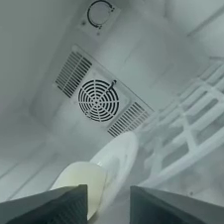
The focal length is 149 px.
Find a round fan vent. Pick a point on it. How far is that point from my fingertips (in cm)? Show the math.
Where the fingertips would meet: at (101, 182), depth ≈ 10.7 cm
Round fan vent: at (94, 98), depth ≈ 26.8 cm
Ahead = object depth − fingertip depth = 26.8 − 10.7 = 16.1 cm
Right of the fingertips ≈ -2.2 cm
Down from the fingertips ≈ -7.7 cm
Straight-line distance = √(ahead² + right² + down²) = √(16.1² + (-2.2)² + (-7.7)²) = 18.0 cm
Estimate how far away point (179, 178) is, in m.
0.275
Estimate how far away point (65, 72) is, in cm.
27.8
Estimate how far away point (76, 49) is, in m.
0.254
